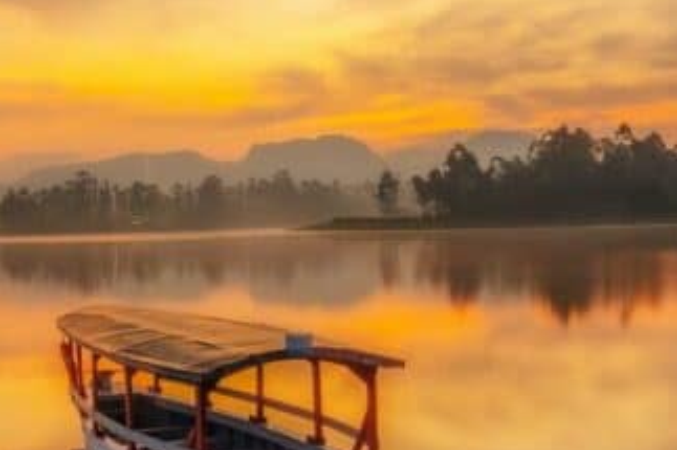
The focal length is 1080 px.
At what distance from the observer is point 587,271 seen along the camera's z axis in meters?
75.0

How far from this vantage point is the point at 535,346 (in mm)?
39094

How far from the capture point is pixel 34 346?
4092 cm

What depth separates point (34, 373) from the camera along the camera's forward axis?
34.1 m

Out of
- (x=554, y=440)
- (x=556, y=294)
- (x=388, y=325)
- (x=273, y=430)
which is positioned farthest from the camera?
(x=556, y=294)

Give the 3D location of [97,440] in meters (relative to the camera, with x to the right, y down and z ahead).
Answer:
(-4.07, 3.66, 17.93)

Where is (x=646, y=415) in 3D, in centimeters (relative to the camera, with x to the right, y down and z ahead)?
(728, 457, 2686)

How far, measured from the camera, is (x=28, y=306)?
2314 inches

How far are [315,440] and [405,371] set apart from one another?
17.3 m

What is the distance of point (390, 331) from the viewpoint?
45180 millimetres

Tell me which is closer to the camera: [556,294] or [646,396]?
[646,396]

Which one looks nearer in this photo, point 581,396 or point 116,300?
point 581,396

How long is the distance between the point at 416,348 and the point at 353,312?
46.8 ft

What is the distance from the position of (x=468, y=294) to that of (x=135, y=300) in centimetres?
1834

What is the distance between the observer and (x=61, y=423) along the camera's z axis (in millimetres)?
26174

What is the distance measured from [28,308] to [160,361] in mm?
43885

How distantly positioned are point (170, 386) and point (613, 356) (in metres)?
14.8

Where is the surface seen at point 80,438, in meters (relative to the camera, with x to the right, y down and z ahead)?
(-5.96, 4.96, 24.52)

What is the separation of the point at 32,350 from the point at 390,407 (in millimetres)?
17226

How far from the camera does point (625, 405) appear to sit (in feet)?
92.4

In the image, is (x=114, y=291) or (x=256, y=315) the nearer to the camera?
(x=256, y=315)

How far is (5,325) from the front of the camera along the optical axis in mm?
49190

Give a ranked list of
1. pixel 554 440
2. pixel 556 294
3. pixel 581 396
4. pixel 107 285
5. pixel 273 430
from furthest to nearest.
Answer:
pixel 107 285
pixel 556 294
pixel 581 396
pixel 554 440
pixel 273 430
